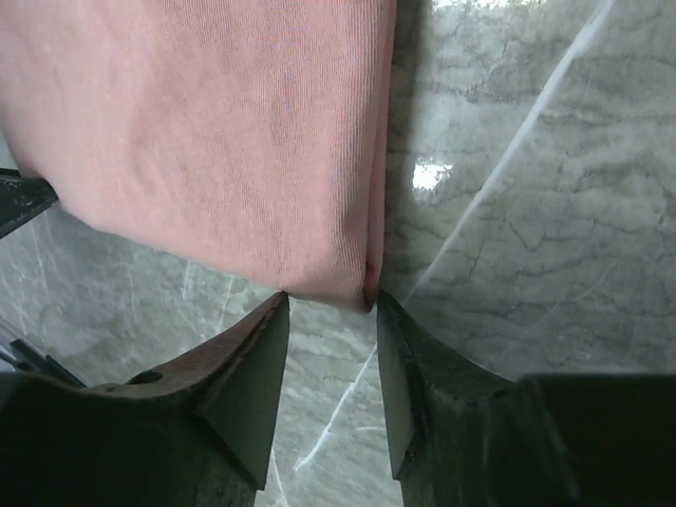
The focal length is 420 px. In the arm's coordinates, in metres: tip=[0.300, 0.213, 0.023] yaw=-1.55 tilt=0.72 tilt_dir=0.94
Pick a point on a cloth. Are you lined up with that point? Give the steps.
Cloth: pixel (207, 131)
Spot straight below the gripper: (331, 302)
Gap right in the image ~ -0.041 m
Gap up in the image ~ 0.058 m
Image right, in the arm's axes = (cos(yaw), sin(yaw)) = (cos(-1.55), sin(-1.55)) = (0.021, -1.000)
Image up, in the arm's axes = (-sin(yaw), cos(yaw)) = (1.000, 0.021)
Move = gap right * image right + gap up * image up = -0.041 * (0.021, -1.000) + 0.058 * (1.000, 0.021) = (0.057, 0.042) m
Target = tip + move = (0.300, 0.213) + (0.057, 0.042) = (0.357, 0.255) m
Length of the move = sqrt(0.057**2 + 0.042**2) = 0.071 m
Lined up (within 0.02 m)? 0.071 >= 0.02, so no
